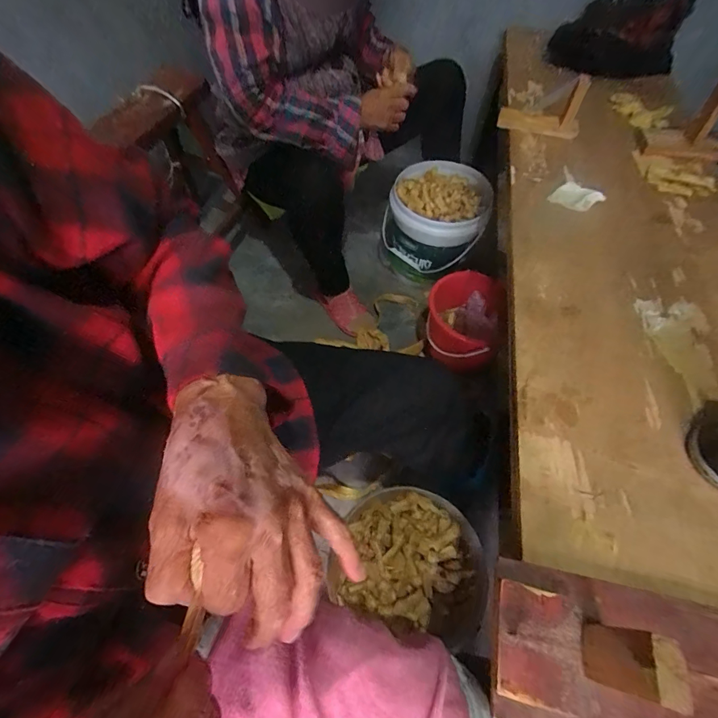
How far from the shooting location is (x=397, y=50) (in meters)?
0.941

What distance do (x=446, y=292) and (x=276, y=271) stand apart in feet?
1.782

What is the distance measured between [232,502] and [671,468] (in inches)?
18.96

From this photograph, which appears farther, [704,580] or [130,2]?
[130,2]

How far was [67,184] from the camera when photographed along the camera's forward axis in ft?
0.762

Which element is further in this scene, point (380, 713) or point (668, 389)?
point (668, 389)

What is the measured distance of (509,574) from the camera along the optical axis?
35.0 cm

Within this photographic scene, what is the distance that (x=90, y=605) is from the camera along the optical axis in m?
0.252

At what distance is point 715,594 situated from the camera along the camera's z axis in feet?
1.200

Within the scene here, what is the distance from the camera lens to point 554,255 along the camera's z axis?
614 millimetres

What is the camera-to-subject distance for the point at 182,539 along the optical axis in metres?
0.191

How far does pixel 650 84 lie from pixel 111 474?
1.346 meters

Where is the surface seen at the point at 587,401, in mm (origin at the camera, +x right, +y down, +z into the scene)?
(280, 52, 471)

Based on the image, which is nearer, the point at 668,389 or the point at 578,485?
the point at 578,485

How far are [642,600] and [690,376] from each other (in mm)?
298

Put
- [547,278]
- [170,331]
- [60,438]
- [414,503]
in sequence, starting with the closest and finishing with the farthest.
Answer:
[60,438] → [170,331] → [547,278] → [414,503]

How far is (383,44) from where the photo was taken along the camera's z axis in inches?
38.24

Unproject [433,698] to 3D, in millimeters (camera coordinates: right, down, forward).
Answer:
(59, 271, 307)

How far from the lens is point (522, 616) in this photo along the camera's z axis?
0.328 meters

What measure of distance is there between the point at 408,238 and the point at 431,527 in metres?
0.744

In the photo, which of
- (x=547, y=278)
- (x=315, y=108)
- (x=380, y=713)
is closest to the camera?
(x=380, y=713)

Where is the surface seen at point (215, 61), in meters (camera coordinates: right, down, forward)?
(-0.279, -0.579, 0.748)

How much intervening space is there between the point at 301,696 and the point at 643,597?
1.013 feet
